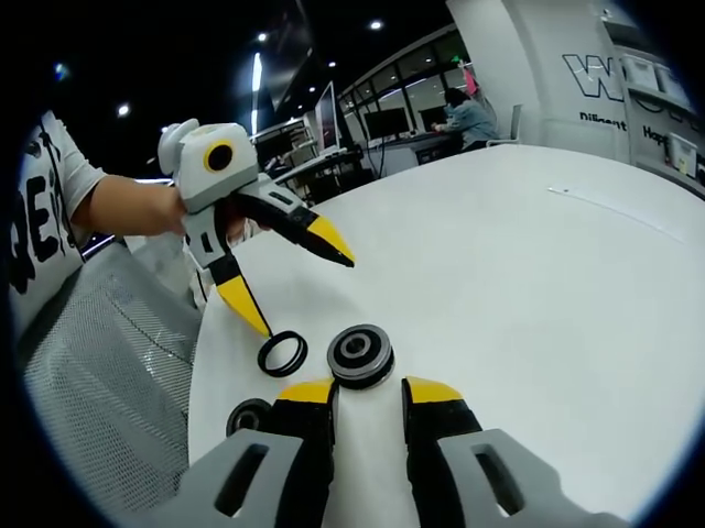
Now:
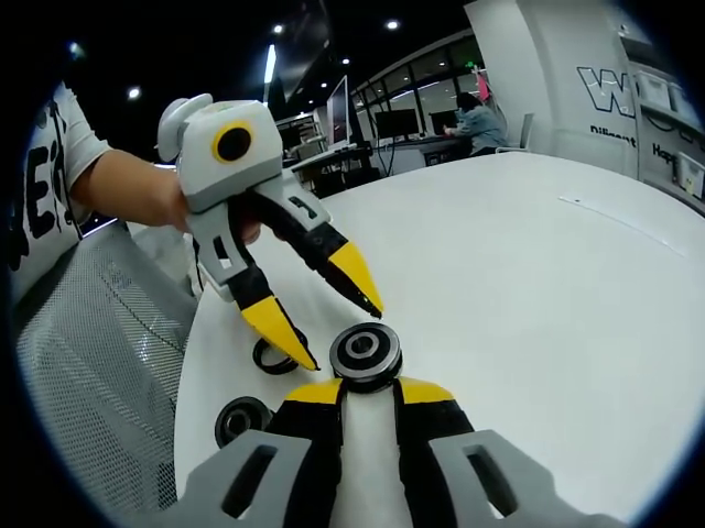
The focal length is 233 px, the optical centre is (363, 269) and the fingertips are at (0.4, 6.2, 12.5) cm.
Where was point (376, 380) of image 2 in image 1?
[368, 378]
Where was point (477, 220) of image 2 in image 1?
[465, 217]
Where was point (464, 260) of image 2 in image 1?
[452, 258]
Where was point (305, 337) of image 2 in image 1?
[305, 341]
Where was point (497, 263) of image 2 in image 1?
[484, 259]
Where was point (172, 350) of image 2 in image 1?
[179, 362]
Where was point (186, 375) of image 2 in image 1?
[195, 384]
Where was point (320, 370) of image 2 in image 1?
[317, 370]
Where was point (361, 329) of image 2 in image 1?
[355, 331]
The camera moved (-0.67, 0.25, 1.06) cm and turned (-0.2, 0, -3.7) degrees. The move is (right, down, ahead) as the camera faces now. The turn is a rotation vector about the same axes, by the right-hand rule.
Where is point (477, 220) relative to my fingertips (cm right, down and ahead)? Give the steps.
Match in image 1: (465, 217)
Lens distortion: small
Corrected for the turn = (465, 217) rotated by (0.2, 0, 3.7) degrees = (468, 223)
Shift in x = 468 − 477 = -9 px, too small to triangulate
Depth by eye ≈ 26.9 cm
Right of the camera ≈ 14.6 cm
Down from the camera ≈ -6.3 cm
From the fingertips = (right, down, depth) − fingertips = (14.6, -6.3, 26.9) − (0.4, 6.2, 12.5) = (14.2, -12.5, 14.4) cm
Between the fingers? no
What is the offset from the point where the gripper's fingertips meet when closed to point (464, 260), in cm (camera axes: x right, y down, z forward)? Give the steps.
Match in image 1: (452, 258)
Lens distortion: too large to triangulate
Depth by eye ≈ 20.5 cm
Right of the camera ≈ 9.5 cm
Down from the camera ≈ -0.9 cm
From the fingertips = (right, down, depth) − fingertips = (9.5, -0.9, 20.5) − (0.4, 6.2, 12.5) = (9.1, -7.1, 8.0) cm
Between the fingers? no
